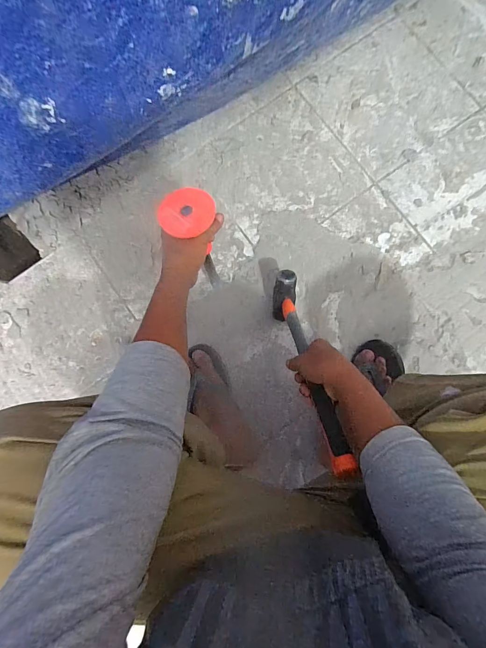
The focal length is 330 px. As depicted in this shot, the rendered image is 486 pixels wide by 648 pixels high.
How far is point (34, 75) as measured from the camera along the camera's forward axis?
1.280 ft

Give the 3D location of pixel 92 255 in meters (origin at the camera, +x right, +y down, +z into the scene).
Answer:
(-0.333, -0.152, 0.728)

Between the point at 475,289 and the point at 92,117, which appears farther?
the point at 475,289

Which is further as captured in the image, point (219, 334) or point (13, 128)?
point (219, 334)

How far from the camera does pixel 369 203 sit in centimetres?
71.9

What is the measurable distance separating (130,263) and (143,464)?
21.34 inches

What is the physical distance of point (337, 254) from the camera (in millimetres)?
705

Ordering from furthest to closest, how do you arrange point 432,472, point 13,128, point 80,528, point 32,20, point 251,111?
1. point 251,111
2. point 13,128
3. point 32,20
4. point 432,472
5. point 80,528

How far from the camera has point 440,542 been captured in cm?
28.4

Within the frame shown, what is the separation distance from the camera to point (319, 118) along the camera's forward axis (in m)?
0.747

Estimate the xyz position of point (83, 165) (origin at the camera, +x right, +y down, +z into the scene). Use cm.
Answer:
(-24.8, -24.8, 51.2)

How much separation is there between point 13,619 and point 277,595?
0.179 m

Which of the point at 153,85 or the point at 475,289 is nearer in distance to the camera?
the point at 153,85

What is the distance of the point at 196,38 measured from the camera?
0.434 metres

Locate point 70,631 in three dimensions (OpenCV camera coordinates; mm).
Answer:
(-89, 159, 169)

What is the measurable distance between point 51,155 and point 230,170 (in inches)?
15.07

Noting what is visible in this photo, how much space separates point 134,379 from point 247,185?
55.8 cm

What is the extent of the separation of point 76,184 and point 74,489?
70.6 cm

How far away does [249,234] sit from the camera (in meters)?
0.722

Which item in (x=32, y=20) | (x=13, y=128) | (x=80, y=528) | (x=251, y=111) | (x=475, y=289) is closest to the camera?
(x=80, y=528)

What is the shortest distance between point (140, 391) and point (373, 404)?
28.3 centimetres

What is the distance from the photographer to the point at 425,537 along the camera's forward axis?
0.291 metres

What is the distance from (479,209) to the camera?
2.309ft
